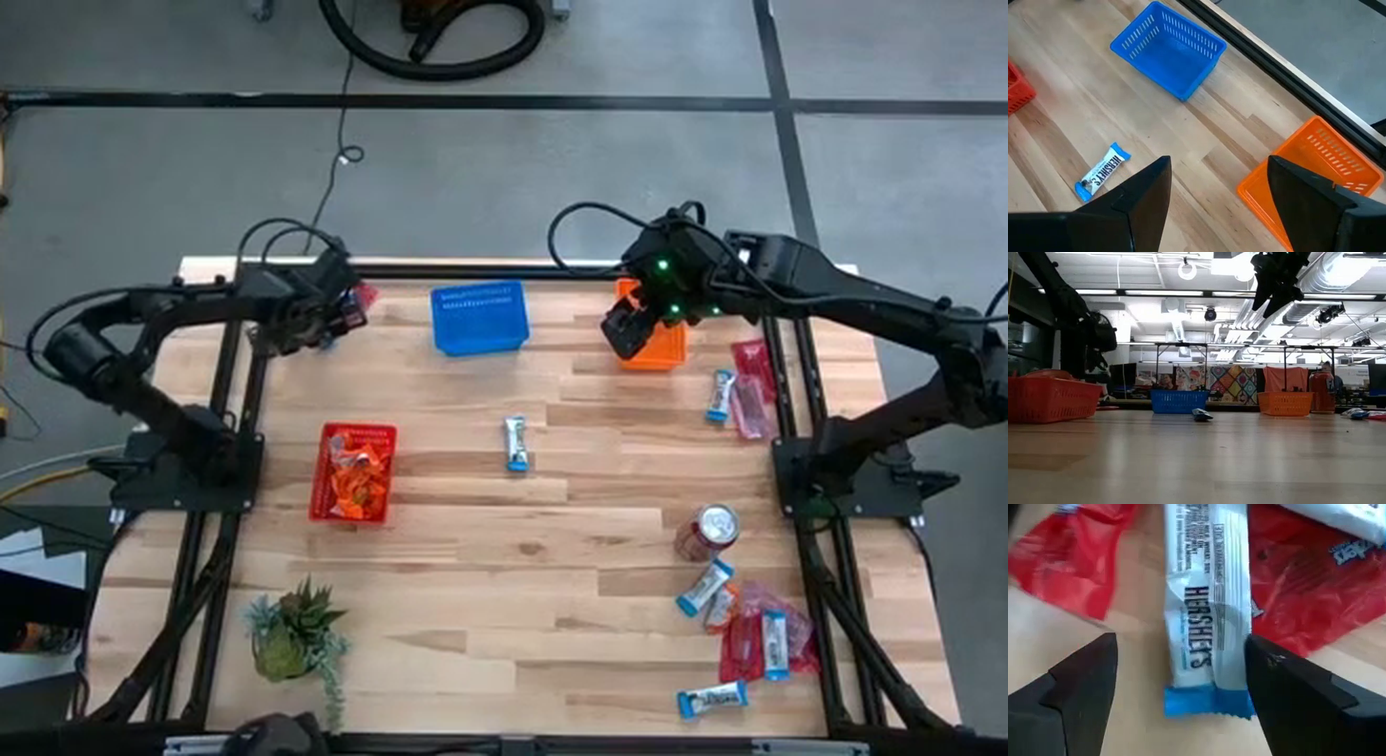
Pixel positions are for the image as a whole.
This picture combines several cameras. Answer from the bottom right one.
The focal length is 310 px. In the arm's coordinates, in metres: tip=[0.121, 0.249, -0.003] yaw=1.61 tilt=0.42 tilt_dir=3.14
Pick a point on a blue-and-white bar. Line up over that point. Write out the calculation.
Blue-and-white bar: at (1205, 603)
Where the gripper would land: (1183, 649)
Error right in the image ≈ 0.008 m
Error up in the image ≈ 0.017 m
Image right, in the arm's axes = (cos(yaw), sin(yaw)) = (cos(1.61), sin(1.61)) = (-0.039, 0.999)
Image up, in the arm's axes = (-sin(yaw), cos(yaw)) = (-0.999, -0.039)
Move = error right × image right + error up × image up = 0.008 × (-0.039, 0.999) + 0.017 × (-0.999, -0.039) = (-0.017, 0.007) m
New position = tip + move = (0.121, 0.249) + (-0.017, 0.007) = (0.104, 0.256) m
Distance to move = √((-0.017)² + 0.007²) = 0.018 m
Lined up before moving (within 0.02 m)? 0.018 < 0.02, so yes
